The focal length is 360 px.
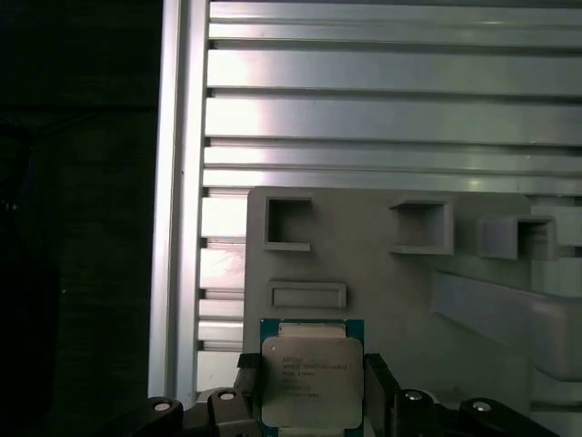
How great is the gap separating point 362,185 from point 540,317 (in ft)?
0.533

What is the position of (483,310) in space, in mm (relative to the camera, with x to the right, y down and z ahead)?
(108, 49, 199)

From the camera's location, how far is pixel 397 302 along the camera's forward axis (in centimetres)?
27.2

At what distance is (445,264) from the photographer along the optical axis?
0.897 ft

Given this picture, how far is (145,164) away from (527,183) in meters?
1.058

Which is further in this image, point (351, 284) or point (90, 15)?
point (90, 15)

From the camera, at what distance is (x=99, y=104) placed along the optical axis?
1126 millimetres

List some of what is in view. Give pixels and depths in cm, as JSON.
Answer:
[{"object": "cpu", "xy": [309, 381], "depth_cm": 14.9}]

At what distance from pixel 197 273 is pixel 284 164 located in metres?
0.109

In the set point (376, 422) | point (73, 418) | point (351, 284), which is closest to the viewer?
point (376, 422)

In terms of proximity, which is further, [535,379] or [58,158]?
[58,158]

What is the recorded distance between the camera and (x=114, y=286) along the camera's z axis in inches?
43.25

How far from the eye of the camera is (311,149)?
286 mm

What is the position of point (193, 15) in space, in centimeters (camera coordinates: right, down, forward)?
(-7.8, -16.8, 29.0)

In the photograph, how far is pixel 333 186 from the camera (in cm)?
28.4

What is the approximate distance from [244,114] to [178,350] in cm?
19.2

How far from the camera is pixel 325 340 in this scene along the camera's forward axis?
0.490ft

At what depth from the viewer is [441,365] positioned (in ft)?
0.887
